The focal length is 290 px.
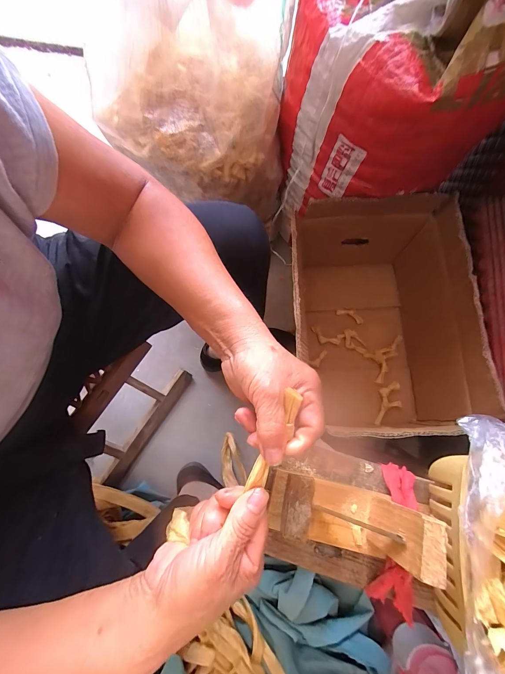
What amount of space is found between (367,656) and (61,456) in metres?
0.60

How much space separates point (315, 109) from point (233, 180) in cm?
17.4

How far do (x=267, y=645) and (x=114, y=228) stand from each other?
73.4 centimetres

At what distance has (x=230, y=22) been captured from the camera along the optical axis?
53.0 cm

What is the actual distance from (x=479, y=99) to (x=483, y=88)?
15 mm

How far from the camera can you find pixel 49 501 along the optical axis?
1.064 ft

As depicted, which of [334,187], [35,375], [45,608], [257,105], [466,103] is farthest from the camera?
[334,187]

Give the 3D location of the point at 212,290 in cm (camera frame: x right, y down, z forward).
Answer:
(-3.7, -4.3, 27.2)

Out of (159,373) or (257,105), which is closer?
(257,105)

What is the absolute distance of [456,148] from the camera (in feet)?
1.33

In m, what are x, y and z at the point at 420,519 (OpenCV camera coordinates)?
(0.131, 0.142, 0.216)

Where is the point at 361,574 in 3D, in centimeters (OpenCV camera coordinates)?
(11.7, 25.6, 30.0)

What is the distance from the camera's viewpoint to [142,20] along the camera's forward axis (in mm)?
435

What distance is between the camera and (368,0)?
1.224 ft

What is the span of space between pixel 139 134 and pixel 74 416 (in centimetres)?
46.8

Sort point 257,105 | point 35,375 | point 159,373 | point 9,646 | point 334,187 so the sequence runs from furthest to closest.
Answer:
point 159,373, point 334,187, point 257,105, point 35,375, point 9,646

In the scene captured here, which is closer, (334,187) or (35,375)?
(35,375)

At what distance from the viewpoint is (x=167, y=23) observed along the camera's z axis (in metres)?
0.45

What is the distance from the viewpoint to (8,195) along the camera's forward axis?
0.646ft

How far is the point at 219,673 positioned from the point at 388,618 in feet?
1.07

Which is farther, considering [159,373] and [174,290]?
[159,373]

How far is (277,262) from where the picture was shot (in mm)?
794

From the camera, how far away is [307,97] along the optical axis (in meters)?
0.46
